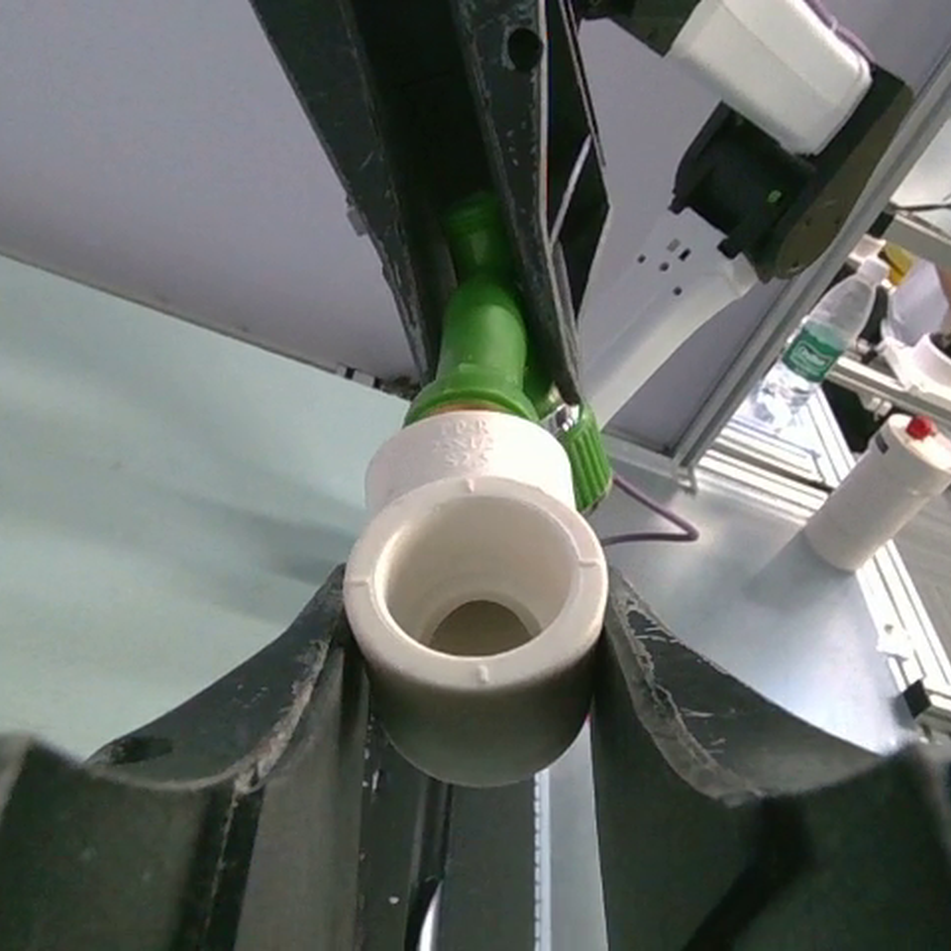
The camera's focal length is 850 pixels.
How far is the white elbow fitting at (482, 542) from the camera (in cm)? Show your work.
Real size ≈ 5.8 cm
Opposite edges: (445, 780), (502, 414)
Apparent size = √((502 − 445)² + (780 − 414)²) = 370 px
Distance from the camera = focal length × real size / apparent size = 850 × 5.8 / 370 = 13.3 cm
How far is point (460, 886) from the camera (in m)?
0.50
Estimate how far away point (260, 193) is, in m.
0.80
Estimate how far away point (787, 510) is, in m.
0.98
